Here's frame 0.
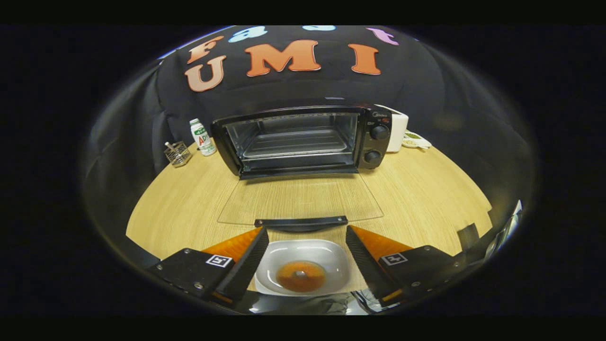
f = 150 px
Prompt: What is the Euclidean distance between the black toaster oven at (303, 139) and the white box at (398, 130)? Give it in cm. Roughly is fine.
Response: Around 29 cm

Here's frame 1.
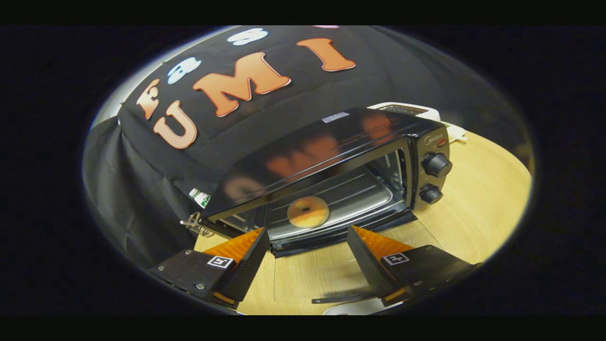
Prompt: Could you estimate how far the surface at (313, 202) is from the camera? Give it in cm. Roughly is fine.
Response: Around 25 cm

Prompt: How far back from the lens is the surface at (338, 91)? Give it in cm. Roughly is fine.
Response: Around 59 cm

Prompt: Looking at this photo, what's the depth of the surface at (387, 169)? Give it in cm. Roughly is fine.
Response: Around 21 cm

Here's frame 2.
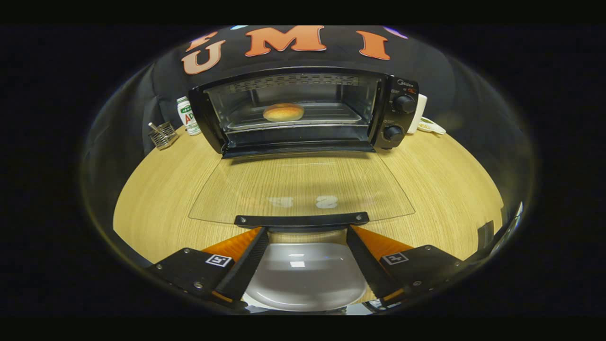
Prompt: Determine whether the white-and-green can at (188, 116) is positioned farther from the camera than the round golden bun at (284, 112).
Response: Yes

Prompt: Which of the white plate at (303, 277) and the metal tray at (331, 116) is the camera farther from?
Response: The metal tray

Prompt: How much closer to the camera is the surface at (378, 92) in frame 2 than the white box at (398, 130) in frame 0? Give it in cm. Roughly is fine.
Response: 20 cm

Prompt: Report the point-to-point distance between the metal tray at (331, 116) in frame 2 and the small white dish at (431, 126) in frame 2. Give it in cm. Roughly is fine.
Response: Around 45 cm

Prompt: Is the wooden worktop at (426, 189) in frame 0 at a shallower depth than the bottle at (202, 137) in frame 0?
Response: Yes

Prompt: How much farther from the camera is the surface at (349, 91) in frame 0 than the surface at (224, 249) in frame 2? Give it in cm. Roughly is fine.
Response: 60 cm

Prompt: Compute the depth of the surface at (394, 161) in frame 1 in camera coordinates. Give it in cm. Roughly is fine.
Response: Around 17 cm

